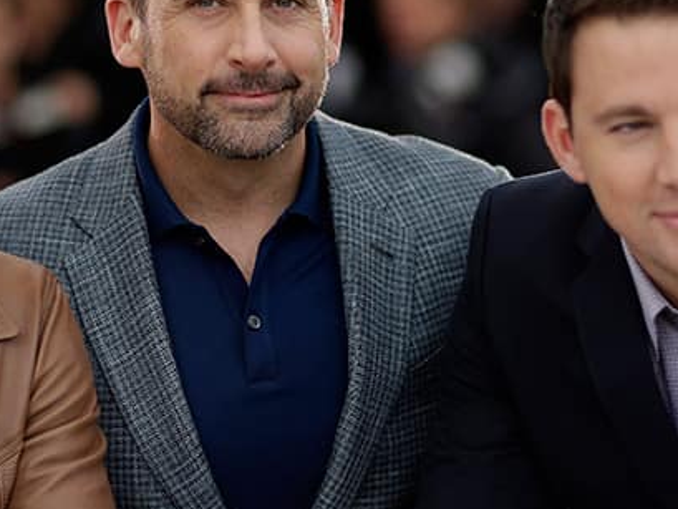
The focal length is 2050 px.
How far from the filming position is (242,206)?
2543mm

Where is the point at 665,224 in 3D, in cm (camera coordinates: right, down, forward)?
(32, -3, 205)

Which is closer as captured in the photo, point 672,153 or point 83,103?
point 672,153

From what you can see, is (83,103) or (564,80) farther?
(83,103)

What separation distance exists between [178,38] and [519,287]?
53 cm

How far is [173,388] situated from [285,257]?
236mm

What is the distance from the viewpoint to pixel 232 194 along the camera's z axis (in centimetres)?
254

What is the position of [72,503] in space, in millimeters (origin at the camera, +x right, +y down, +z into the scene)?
(-273, 254, 2087)

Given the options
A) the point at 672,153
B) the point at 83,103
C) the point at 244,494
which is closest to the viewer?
the point at 672,153

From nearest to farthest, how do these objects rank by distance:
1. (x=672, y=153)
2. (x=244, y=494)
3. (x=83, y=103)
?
(x=672, y=153), (x=244, y=494), (x=83, y=103)

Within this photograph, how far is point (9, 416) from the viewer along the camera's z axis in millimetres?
2110

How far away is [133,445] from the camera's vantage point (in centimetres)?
242

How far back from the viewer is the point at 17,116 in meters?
4.37

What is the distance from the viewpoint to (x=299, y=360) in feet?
8.20

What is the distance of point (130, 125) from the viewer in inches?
103

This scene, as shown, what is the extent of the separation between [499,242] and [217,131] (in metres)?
0.37

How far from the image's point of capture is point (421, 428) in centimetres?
252

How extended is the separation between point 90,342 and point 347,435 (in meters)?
0.33

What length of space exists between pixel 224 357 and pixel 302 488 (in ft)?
0.61

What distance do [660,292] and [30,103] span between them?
2420 millimetres

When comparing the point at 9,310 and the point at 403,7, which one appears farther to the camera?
the point at 403,7

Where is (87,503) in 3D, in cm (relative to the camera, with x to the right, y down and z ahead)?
(-26, 26, 210)

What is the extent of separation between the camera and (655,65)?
6.65ft
